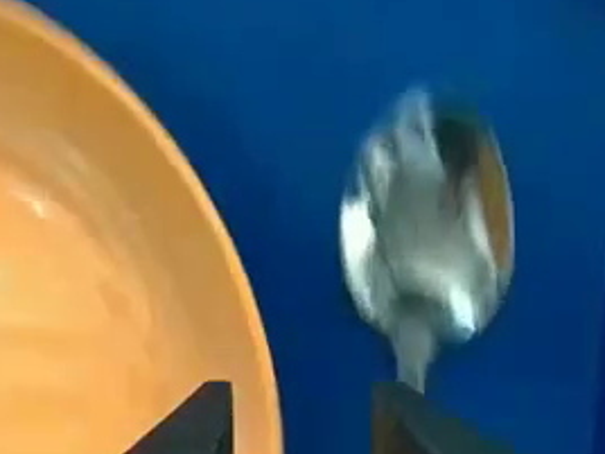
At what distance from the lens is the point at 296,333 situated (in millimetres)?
207

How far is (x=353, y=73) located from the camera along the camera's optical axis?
0.660 ft

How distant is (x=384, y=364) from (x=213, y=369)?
4.8 cm

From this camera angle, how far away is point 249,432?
6.83 inches

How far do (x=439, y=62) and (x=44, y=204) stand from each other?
11.6cm

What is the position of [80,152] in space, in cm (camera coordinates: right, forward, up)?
(-5.9, 19.2, 2.0)

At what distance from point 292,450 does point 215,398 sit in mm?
122

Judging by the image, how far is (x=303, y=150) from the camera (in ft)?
0.67

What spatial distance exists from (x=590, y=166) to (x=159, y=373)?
0.13 m

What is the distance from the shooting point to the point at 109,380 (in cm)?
21.1

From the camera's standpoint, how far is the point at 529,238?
0.643ft

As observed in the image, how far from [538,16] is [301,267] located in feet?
0.29

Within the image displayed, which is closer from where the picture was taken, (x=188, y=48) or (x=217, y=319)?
(x=217, y=319)

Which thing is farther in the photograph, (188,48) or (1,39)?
(188,48)

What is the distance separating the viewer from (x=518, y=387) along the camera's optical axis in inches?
7.79

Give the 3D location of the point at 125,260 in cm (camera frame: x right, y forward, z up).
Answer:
(-5.0, 20.4, -1.0)

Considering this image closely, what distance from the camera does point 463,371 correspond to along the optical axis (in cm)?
20.0

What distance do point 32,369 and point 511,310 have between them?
0.459 feet

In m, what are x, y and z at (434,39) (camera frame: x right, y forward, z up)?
(0.033, 0.197, 0.048)

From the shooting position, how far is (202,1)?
0.677 feet
